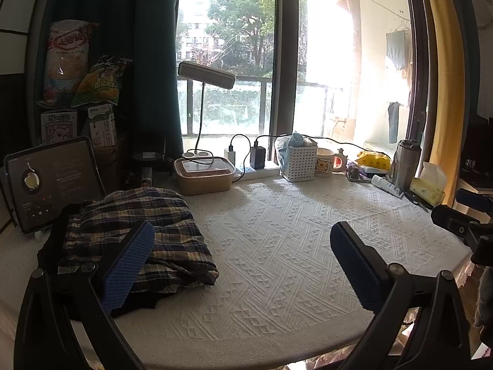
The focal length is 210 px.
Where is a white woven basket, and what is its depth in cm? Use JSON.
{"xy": [298, 168], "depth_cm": 63.6}
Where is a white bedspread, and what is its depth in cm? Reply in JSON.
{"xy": [281, 301], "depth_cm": 25.3}
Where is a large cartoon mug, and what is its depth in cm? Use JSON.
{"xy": [325, 156], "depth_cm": 65.6}
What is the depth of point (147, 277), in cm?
21.8
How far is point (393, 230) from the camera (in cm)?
38.0
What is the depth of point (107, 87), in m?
0.439
